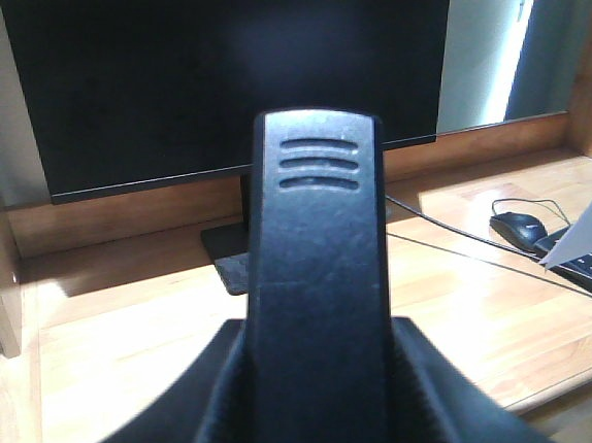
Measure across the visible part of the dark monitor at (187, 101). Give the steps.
Actual size ≈ 54.5 cm
Edge pixels: (25, 101), (438, 101)
Size in pixels = 438 − 25 = 413 px
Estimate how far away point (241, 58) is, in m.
0.616
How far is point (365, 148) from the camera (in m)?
0.113
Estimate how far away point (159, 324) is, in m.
0.624
